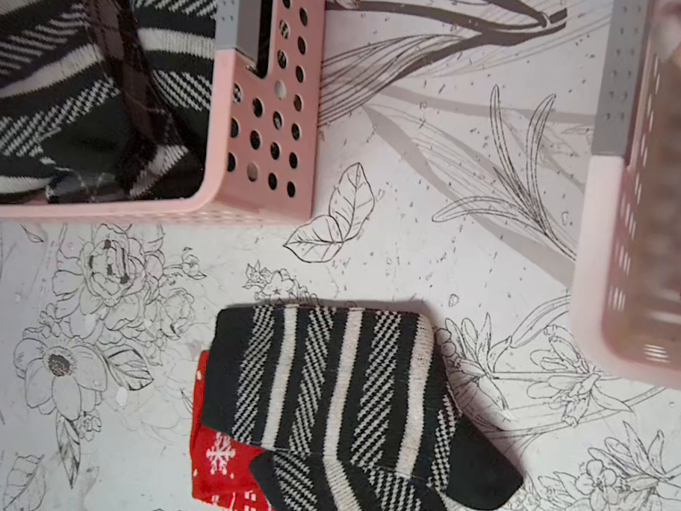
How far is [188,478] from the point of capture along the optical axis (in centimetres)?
34.4

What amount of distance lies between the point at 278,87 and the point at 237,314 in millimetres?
126

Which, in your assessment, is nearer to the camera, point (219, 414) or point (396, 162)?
point (396, 162)

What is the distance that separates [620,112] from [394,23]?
0.177m

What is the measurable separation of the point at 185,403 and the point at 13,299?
184 millimetres

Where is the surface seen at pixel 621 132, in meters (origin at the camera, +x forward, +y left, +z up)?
(0.148, -0.088, 0.037)

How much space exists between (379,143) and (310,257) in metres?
0.074

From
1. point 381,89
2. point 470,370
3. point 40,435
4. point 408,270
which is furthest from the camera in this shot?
point 40,435

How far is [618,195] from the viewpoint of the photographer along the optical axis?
14.7 cm

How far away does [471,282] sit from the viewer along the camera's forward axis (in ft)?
0.839

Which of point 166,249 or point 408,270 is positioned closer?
point 408,270

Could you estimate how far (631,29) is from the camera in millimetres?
150

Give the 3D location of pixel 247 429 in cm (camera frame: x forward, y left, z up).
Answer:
(30.3, 5.1, -9.5)

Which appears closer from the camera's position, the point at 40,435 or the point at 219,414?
the point at 219,414

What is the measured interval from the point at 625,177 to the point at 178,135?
0.238 m

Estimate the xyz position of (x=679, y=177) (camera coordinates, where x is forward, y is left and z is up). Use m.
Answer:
(0.203, -0.152, 0.034)

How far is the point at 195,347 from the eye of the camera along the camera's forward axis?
0.353 metres

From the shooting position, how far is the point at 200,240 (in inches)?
14.12

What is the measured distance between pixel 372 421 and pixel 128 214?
0.146 m

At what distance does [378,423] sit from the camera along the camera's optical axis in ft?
0.832

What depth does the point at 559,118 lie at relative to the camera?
0.240 meters

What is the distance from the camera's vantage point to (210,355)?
326 millimetres

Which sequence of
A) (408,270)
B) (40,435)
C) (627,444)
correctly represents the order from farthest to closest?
(40,435), (408,270), (627,444)
